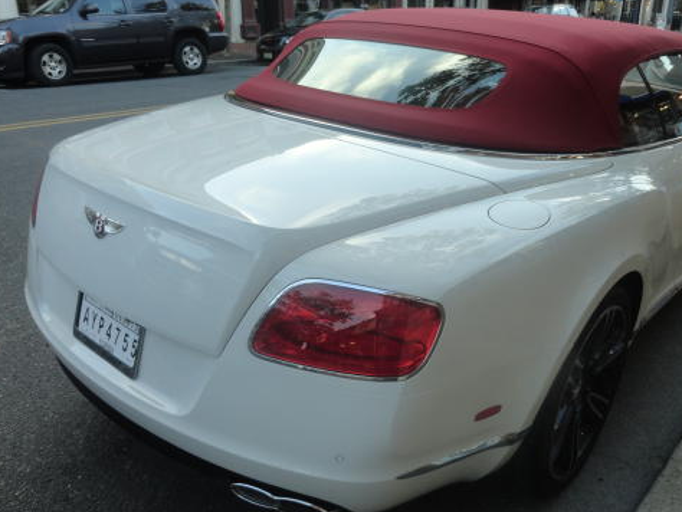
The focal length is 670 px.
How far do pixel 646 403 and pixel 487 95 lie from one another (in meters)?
1.59

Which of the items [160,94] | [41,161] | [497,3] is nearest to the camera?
[41,161]

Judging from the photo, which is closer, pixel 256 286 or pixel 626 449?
pixel 256 286

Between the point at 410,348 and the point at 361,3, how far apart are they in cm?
2946

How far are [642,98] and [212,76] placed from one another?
1299 centimetres

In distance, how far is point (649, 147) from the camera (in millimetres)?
2681

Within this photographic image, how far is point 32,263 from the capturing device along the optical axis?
2459 millimetres

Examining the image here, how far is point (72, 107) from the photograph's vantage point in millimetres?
10122

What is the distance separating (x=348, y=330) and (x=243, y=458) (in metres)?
0.44

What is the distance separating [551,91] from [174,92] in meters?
10.5

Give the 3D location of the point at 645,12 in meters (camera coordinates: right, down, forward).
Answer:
(24.24, -19.42, 52.00)

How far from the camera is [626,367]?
3.21m

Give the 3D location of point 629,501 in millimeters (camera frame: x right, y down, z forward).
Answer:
(1042, 886, 2375)

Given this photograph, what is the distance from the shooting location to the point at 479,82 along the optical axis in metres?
2.52

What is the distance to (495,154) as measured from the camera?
2.30 metres

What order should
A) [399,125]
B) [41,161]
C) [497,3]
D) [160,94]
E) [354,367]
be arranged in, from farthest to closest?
[497,3]
[160,94]
[41,161]
[399,125]
[354,367]

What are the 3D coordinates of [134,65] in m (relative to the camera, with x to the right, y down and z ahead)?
(-4.46, -4.13, 14.69)

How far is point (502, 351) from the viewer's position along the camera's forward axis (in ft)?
5.78

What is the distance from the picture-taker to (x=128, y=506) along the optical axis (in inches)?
90.3

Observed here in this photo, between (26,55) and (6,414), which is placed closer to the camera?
(6,414)

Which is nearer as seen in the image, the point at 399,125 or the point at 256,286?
the point at 256,286

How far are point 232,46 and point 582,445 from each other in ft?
71.1

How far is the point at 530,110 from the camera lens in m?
2.41
